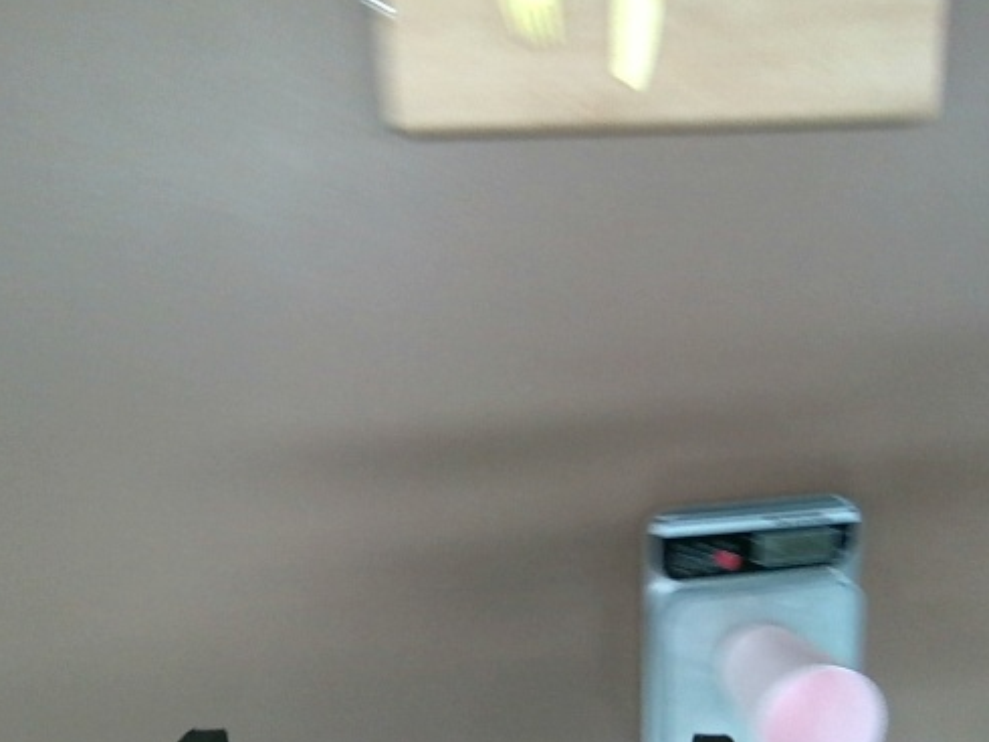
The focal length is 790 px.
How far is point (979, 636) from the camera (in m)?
0.589
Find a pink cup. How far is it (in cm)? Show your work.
Location: (814, 714)
Opposite edges: (747, 725), (860, 676)
Size in pixels = √((860 - 747)² + (725 - 676)²) = 123 px
True size ≈ 6.9 cm
Depth = focal length · true size / size in pixels = 790 · 6.9 / 123 = 44.3 cm
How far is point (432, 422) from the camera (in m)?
0.489
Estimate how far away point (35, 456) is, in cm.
45.8
